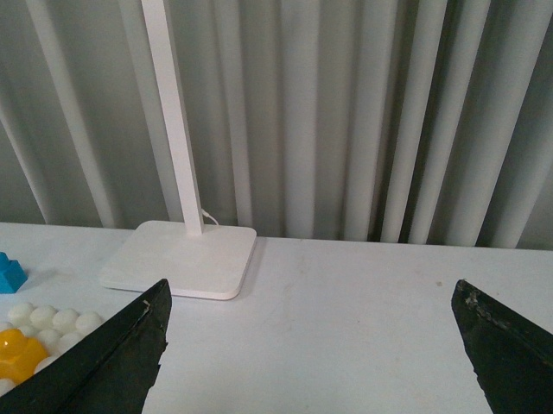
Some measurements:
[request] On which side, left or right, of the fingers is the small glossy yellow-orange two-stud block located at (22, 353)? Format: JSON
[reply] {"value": "left"}
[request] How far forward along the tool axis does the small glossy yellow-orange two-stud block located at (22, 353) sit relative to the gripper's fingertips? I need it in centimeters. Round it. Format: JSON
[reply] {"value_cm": 14}
